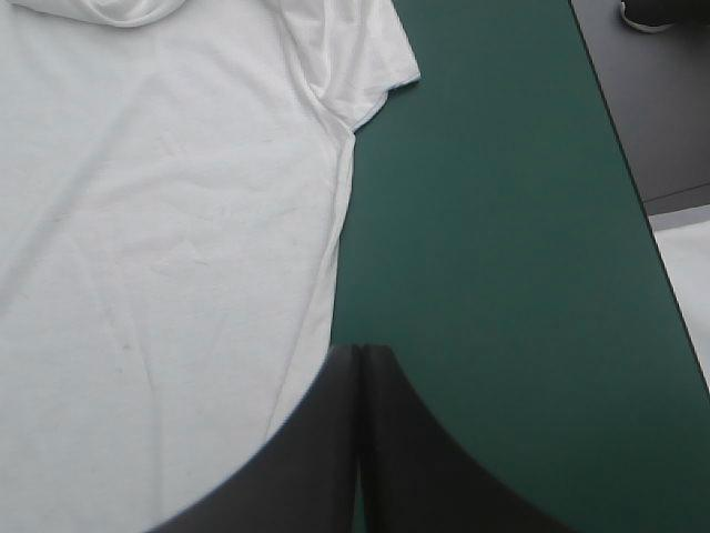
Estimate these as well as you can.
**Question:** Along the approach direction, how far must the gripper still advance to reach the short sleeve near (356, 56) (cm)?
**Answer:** 30.7

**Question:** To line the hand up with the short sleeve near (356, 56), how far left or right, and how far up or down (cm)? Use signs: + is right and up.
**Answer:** (+0.0, +5.8)

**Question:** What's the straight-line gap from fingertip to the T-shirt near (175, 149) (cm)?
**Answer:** 29.9

